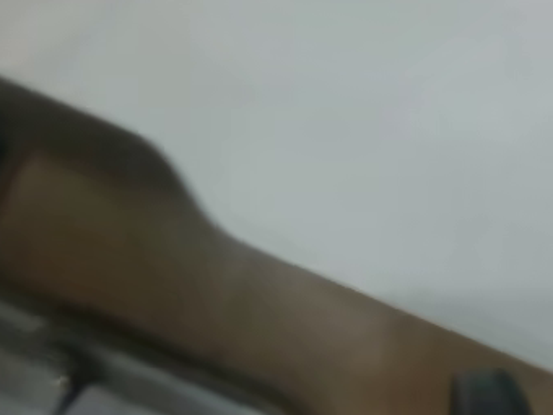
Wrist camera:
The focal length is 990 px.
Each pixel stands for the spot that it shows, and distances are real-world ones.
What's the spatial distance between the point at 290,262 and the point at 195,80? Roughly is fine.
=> That's roughly 3 inches.
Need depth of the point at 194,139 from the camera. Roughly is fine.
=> Approximately 16 inches.
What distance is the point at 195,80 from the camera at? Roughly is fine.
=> It's 16 inches away.
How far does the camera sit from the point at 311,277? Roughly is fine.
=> About 16 inches.
